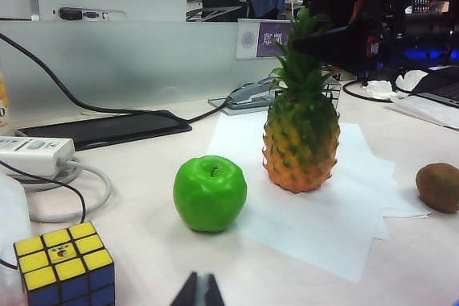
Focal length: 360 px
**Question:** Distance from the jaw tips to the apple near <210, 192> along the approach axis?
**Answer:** 8.8 in forward.

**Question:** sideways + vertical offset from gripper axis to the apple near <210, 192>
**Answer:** 0.8 in left, then 5.8 in down.

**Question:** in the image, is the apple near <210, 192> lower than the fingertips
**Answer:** No.

